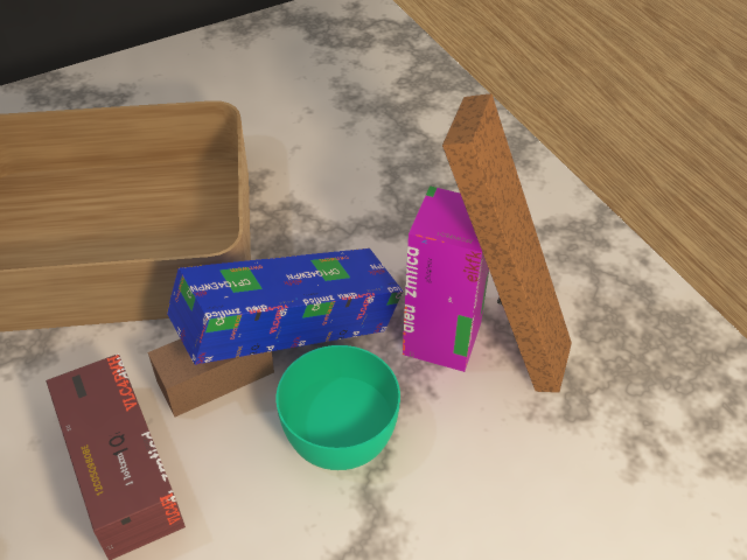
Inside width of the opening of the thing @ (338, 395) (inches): 4 in
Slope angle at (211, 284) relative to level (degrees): 22°
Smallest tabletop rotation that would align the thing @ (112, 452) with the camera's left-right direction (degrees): 63°
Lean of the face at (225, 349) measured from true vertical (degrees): 0°
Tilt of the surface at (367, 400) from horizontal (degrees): 0°
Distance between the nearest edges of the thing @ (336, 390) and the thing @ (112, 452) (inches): 4 in
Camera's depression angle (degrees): 49°
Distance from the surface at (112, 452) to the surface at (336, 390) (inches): 7 in
